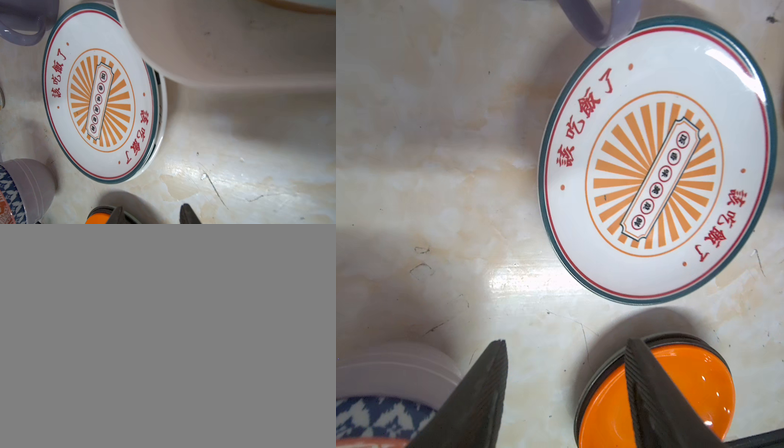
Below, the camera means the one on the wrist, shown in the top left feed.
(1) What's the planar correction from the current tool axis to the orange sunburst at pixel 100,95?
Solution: left: 5.8 centimeters; up: 3.1 centimeters
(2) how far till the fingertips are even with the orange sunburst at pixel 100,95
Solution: around 11.7 centimeters
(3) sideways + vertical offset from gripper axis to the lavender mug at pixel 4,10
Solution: left: 15.4 centimeters; up: 11.0 centimeters
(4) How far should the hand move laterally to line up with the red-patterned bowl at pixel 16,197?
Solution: left: 20.0 centimeters
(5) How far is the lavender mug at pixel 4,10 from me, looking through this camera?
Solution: around 16.8 centimeters
